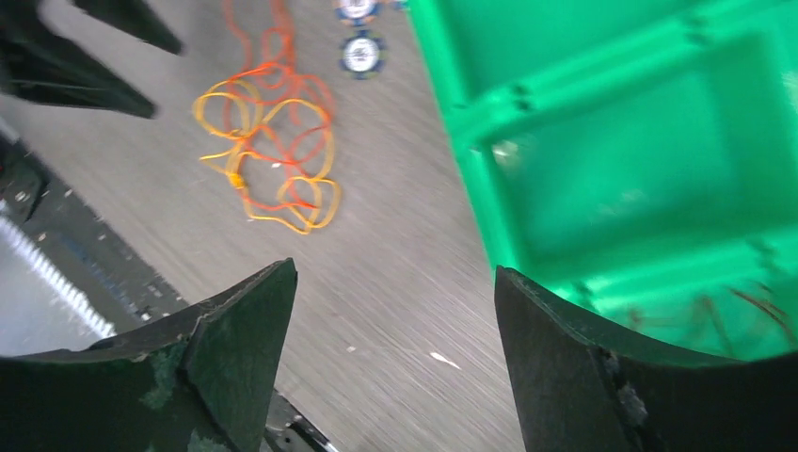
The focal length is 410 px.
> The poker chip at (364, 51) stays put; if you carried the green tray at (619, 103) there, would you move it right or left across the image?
left
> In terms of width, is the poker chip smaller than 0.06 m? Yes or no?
yes
